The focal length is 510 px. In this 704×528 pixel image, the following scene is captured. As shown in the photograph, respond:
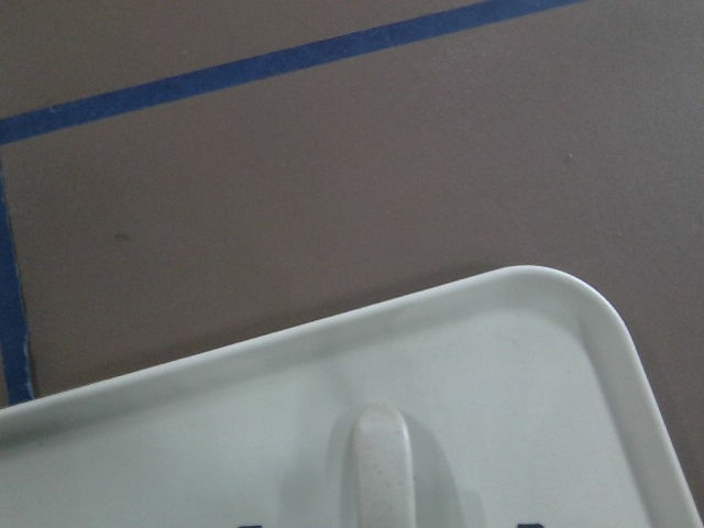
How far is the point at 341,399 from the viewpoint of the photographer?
167mm

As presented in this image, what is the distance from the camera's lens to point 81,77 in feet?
0.618

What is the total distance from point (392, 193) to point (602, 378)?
0.311ft

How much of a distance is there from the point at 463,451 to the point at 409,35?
0.153 meters

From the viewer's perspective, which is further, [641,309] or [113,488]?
[641,309]

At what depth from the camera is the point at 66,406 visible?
0.158m

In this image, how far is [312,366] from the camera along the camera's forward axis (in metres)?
0.169

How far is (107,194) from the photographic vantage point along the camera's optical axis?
0.589 ft

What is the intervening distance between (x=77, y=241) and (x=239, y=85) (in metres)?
0.080

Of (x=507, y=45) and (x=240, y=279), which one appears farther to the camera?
(x=507, y=45)

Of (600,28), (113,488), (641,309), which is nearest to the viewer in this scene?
(113,488)

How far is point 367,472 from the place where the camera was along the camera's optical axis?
6.36 inches

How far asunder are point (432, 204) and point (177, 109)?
99 millimetres

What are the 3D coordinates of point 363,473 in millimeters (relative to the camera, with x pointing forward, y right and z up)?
(162, 3, -65)

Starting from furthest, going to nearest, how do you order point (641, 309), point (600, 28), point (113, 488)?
point (600, 28) > point (641, 309) > point (113, 488)

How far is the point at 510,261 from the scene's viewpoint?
0.593 ft

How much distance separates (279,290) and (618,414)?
0.119 m

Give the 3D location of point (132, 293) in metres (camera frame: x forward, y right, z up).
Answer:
(0.173, -0.074, -0.009)

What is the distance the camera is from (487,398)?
0.169m

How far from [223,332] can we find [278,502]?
5.6cm

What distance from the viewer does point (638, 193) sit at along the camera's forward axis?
0.188 meters

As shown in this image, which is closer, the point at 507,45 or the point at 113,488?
the point at 113,488

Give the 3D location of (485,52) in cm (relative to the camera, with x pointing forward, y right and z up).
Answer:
(19.8, 5.1, 8.3)
